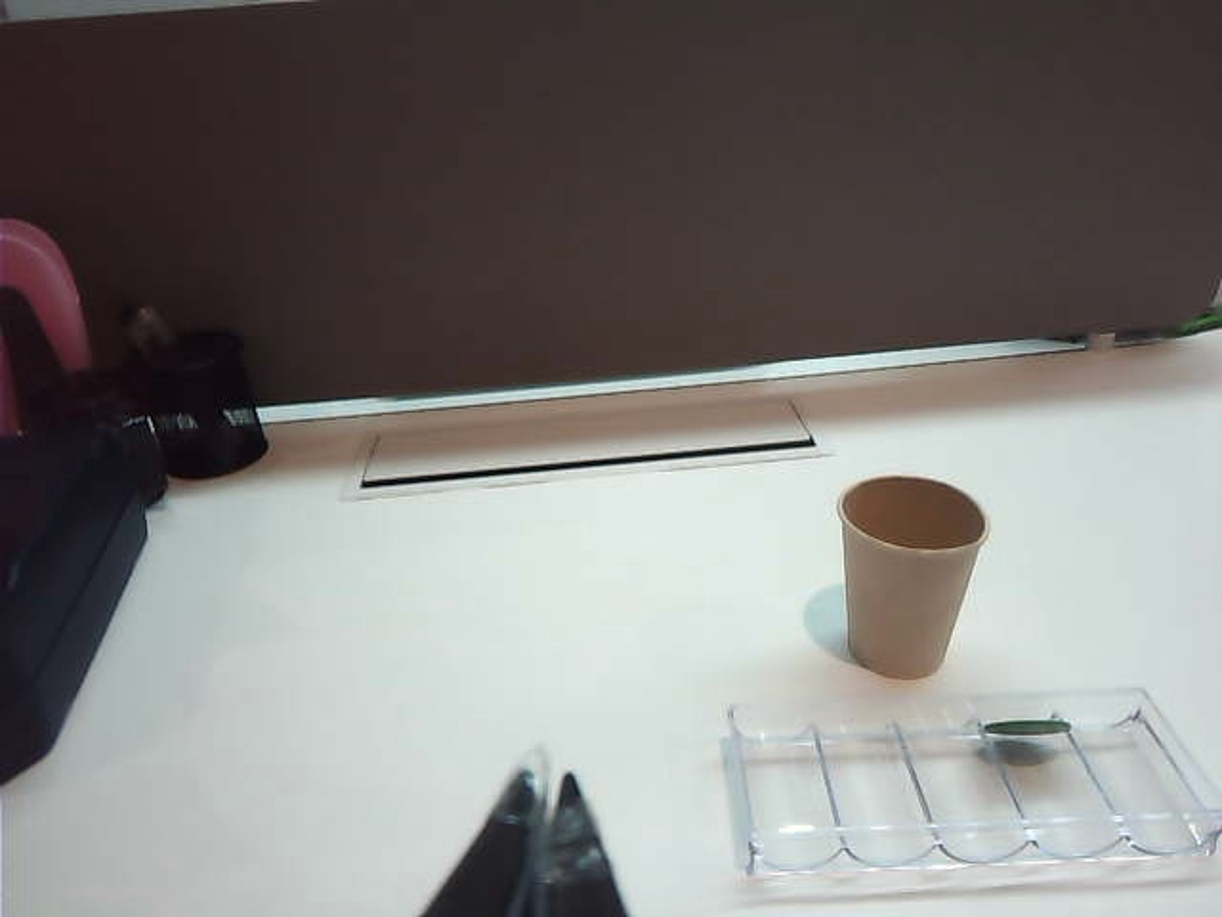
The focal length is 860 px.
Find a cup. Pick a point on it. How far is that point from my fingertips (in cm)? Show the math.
Where the fingertips would meet: at (542, 808), depth ≈ 9.5 cm
Cup: at (913, 530), depth ≈ 49.5 cm
Forward = object depth - fingertip depth = 49.5 - 9.5 = 40.0 cm
Right of the fingertips ≈ 17.3 cm
Down from the fingertips ≈ 0.2 cm
Distance = sqrt(forward^2 + right^2 + down^2) = sqrt(40.0^2 + 17.3^2 + 0.2^2) = 43.6 cm
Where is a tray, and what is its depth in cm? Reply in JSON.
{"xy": [842, 784], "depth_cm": 41.6}
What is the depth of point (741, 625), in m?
0.521
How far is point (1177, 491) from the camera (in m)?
0.621
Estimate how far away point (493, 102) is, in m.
0.668
